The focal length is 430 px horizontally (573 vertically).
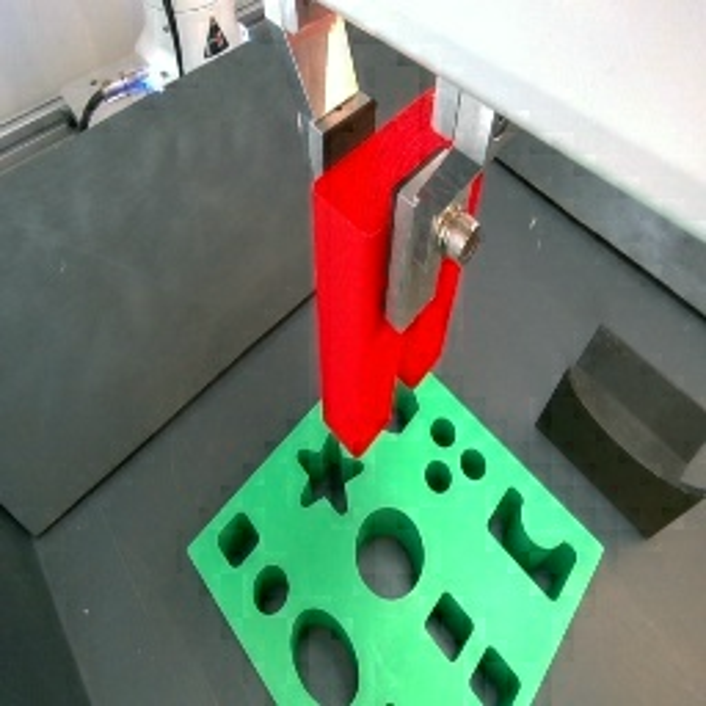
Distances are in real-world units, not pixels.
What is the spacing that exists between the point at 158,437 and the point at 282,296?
0.171 m

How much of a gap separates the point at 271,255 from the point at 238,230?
42mm

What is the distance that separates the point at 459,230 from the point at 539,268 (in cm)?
46.7

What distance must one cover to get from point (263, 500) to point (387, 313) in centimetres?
23.9

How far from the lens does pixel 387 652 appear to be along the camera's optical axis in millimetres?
298

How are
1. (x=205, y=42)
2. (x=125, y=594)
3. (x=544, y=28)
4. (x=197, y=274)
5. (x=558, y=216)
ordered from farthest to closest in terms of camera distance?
1. (x=205, y=42)
2. (x=558, y=216)
3. (x=197, y=274)
4. (x=125, y=594)
5. (x=544, y=28)

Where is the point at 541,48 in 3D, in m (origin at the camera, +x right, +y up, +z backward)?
(0.031, 0.037, -0.068)

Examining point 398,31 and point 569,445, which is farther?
point 569,445

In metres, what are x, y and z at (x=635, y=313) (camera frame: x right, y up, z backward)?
(0.339, 0.038, -0.498)

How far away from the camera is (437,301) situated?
7.29 inches

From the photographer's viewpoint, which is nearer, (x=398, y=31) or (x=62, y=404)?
(x=398, y=31)

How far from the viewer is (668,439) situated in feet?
1.314

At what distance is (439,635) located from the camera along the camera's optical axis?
0.342 m

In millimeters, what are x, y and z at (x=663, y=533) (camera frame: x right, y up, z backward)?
(287, -120, -385)

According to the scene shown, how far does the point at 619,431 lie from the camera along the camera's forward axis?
1.229ft

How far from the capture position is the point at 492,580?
1.049ft

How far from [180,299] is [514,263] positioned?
0.389 metres

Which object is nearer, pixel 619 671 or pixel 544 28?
pixel 544 28

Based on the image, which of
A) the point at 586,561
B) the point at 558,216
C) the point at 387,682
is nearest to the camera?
the point at 387,682

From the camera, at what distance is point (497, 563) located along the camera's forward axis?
1.067 ft

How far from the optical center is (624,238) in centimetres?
53.6

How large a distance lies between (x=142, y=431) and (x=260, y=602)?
17.8 centimetres

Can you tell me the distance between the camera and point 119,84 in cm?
67.8
